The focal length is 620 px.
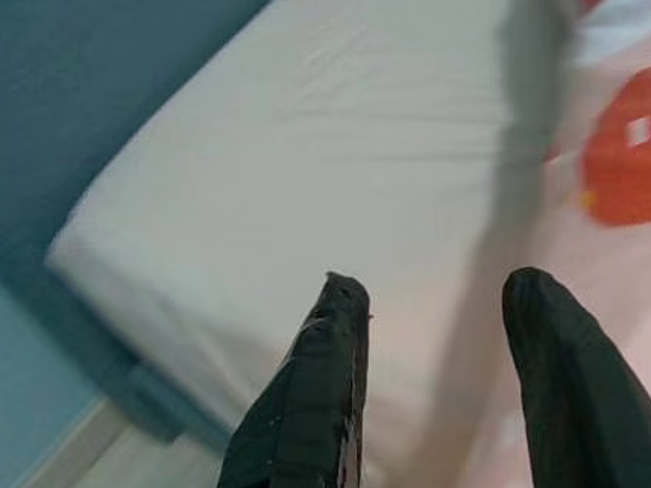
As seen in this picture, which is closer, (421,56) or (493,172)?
(493,172)

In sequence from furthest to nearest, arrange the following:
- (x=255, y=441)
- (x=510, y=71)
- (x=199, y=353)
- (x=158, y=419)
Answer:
(x=158, y=419), (x=510, y=71), (x=199, y=353), (x=255, y=441)

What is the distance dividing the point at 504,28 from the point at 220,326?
0.372 metres

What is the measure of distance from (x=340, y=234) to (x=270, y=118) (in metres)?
0.153

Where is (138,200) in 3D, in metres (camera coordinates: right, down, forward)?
(-0.146, -0.034, 0.497)

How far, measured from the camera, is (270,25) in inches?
25.01

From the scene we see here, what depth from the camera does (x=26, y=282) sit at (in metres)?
0.549

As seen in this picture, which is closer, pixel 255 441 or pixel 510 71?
pixel 255 441

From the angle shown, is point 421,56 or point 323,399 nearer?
point 323,399

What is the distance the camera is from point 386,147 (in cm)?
48.3

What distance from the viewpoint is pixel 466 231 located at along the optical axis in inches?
16.17

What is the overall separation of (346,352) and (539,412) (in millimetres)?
27

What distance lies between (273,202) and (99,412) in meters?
0.453

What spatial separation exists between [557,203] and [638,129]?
4.4cm

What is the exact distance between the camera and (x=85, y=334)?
60.4 cm

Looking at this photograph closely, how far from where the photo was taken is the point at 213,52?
0.626 m

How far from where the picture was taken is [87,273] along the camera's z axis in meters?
0.494

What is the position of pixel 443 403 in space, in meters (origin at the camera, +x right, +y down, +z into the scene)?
(0.066, 0.089, 0.341)

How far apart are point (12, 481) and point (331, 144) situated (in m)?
0.543

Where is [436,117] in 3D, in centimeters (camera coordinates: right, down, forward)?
(9.0, -10.3, 49.4)

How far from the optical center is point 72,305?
57.3 cm

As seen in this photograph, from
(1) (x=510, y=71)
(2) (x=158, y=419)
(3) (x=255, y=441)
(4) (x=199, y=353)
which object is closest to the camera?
(3) (x=255, y=441)

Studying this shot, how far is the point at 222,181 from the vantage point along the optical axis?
495 mm
